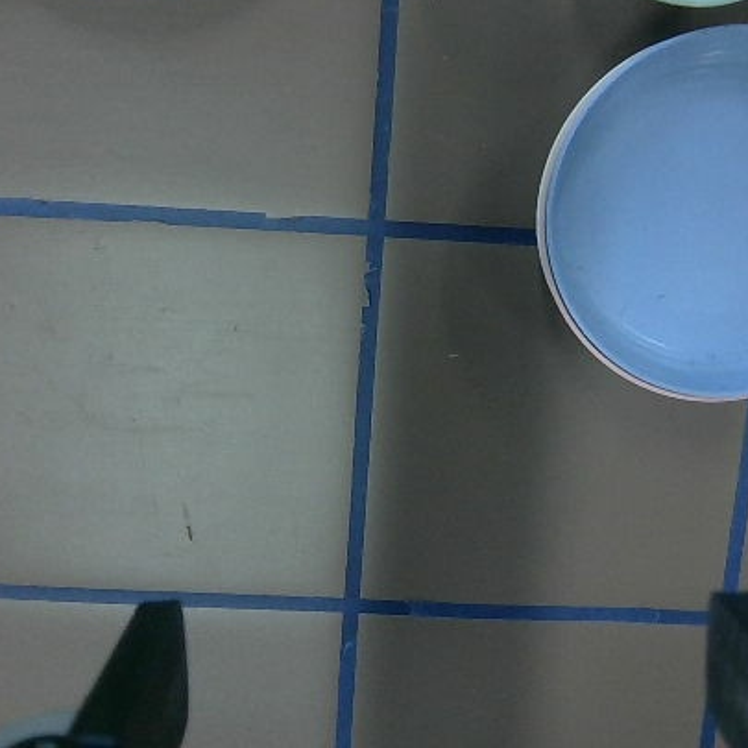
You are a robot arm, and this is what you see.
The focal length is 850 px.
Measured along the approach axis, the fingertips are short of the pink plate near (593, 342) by 32.5 cm.
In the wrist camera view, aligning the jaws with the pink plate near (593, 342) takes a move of 11.2 cm to the right and 0.3 cm up.
